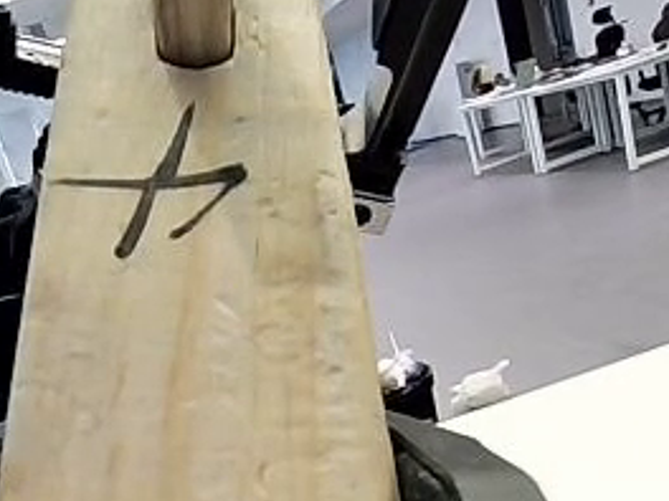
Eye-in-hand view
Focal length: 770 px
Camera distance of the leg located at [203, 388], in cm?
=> about 8.2 centimeters
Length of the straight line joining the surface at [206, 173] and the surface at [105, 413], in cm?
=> about 3.4 centimeters
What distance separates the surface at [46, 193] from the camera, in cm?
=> about 8.8 centimeters
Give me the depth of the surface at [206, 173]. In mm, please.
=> about 94 millimeters
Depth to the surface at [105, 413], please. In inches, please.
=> about 2.9 inches
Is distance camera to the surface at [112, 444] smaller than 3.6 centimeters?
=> no
